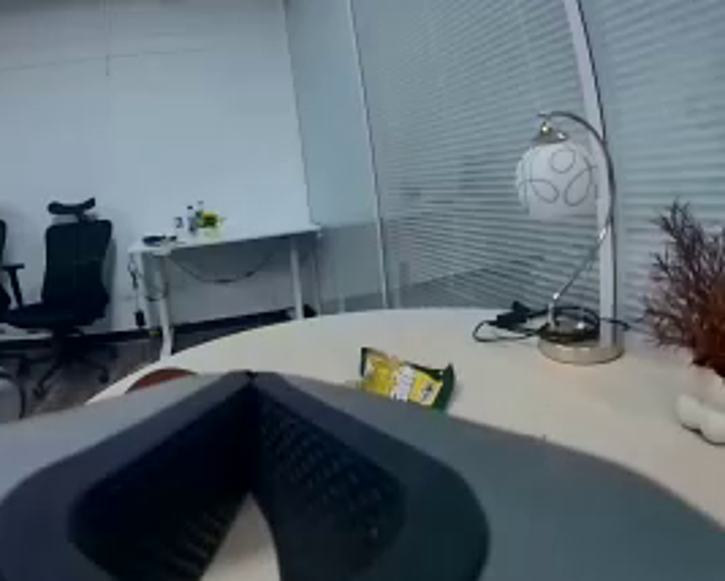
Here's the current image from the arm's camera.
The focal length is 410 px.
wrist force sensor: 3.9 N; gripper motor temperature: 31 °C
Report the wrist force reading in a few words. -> 3.9 N
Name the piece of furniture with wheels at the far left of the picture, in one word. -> chair
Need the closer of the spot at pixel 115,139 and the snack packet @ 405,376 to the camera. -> snack packet @ 405,376
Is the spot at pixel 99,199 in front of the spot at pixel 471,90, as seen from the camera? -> no
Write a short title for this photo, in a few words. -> Round table in an office
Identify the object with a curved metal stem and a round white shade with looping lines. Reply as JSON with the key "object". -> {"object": "lamp"}
